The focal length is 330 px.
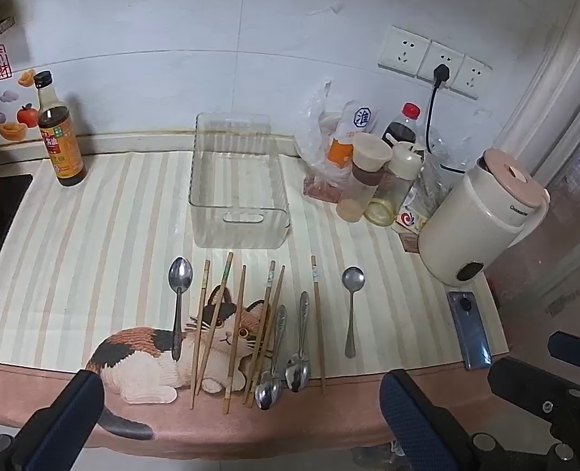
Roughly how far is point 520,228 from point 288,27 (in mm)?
508

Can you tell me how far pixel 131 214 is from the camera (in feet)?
1.774

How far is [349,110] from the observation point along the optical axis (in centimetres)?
57.3

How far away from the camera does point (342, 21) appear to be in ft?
1.609

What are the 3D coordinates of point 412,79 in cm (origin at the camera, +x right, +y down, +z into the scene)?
(25.4, -31.6, 59.3)

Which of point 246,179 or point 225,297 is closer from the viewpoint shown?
point 225,297

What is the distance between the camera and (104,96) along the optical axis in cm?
53.0

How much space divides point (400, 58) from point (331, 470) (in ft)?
4.148

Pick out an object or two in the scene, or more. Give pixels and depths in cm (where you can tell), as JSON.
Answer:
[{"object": "sauce bottle", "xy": [60, 134], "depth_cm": 46.0}, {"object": "striped cat mat", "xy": [86, 286], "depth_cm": 44.2}, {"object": "white kettle", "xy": [476, 225], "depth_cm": 49.0}, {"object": "phone", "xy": [471, 320], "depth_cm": 55.7}, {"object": "clear plastic bin", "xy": [238, 189]}]

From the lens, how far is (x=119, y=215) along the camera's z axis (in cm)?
53.3

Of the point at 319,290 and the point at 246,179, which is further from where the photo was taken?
the point at 246,179

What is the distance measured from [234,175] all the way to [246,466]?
0.957 m

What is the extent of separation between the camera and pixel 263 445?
0.384m

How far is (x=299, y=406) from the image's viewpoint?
41.1 centimetres

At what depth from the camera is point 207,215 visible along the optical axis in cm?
46.3

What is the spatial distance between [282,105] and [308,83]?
0.230ft

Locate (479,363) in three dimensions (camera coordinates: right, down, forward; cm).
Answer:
(35.4, 21.6, 50.5)

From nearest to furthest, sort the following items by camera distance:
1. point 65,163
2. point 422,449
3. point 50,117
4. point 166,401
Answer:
point 422,449 < point 166,401 < point 50,117 < point 65,163
